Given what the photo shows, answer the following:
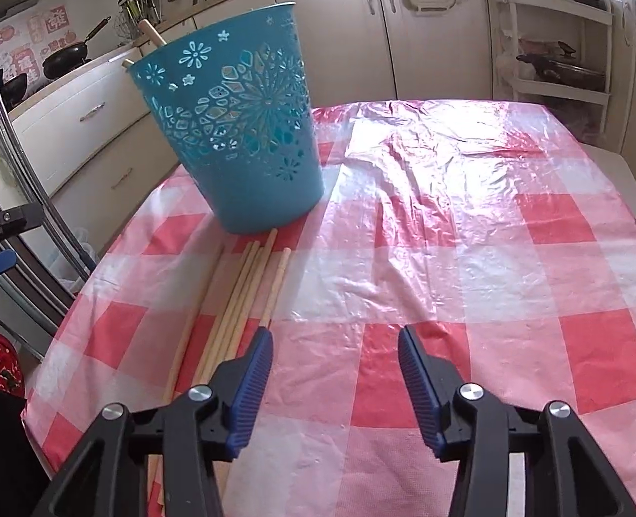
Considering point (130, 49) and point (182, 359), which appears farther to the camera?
point (130, 49)

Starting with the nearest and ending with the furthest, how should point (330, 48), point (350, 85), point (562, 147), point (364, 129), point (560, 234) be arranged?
point (560, 234), point (562, 147), point (364, 129), point (330, 48), point (350, 85)

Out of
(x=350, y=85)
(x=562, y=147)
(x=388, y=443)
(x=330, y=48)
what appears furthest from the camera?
(x=350, y=85)

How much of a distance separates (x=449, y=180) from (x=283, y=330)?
0.571 ft

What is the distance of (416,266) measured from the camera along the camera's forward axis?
0.583ft

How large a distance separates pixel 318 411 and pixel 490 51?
3.800 ft

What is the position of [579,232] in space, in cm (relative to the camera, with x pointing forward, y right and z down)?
(15.4, 18.0, -1.8)

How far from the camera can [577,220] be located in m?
0.162

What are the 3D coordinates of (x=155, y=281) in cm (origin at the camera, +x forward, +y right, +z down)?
(22.9, -13.5, 1.9)

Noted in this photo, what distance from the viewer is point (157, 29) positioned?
3.027 feet

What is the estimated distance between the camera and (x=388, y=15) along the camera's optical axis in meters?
0.771

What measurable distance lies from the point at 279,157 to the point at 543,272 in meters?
0.185

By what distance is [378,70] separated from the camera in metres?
0.943

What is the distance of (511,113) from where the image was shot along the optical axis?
0.290 meters

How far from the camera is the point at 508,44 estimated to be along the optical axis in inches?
23.59

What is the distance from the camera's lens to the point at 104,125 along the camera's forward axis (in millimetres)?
940

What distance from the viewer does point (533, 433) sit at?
0.187ft

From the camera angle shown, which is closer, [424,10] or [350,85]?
[424,10]

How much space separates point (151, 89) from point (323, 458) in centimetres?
22.0

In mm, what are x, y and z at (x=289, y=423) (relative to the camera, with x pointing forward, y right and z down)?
(129, -14, 77)

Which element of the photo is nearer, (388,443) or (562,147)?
(388,443)

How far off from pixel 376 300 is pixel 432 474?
9.9 cm

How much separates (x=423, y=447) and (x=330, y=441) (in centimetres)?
4.1
